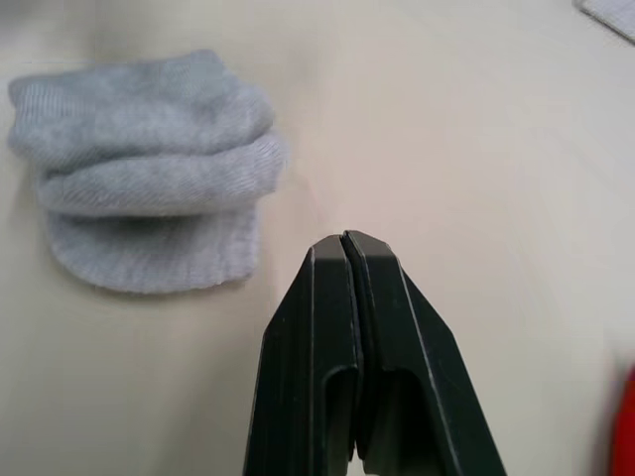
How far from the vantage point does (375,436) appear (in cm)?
6.2

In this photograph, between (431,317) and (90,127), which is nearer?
(431,317)

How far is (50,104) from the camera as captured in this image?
0.132 meters

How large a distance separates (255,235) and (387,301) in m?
0.082

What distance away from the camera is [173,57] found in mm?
196

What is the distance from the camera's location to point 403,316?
63mm

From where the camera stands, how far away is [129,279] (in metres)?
0.122

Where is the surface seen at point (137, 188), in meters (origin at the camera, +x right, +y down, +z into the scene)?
(-0.057, -0.014, 0.122)

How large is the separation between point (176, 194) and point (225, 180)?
0.017m

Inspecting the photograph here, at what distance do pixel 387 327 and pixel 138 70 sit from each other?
0.547ft

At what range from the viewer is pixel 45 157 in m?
0.121

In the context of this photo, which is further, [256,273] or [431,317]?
[256,273]

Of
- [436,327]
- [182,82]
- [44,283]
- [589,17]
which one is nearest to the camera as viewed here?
[436,327]

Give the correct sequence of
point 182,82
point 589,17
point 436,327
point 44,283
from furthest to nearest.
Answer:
1. point 589,17
2. point 182,82
3. point 44,283
4. point 436,327

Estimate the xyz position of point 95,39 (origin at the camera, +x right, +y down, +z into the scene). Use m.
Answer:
(-0.111, -0.098, 0.193)

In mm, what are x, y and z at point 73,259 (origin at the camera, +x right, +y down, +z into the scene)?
(-76, 8, 121)

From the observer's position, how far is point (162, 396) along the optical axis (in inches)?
4.09

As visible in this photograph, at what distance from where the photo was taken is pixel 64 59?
0.176 metres

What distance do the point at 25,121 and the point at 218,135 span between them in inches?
2.40

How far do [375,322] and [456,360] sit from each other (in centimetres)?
1.3

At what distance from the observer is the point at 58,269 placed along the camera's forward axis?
12.1 centimetres
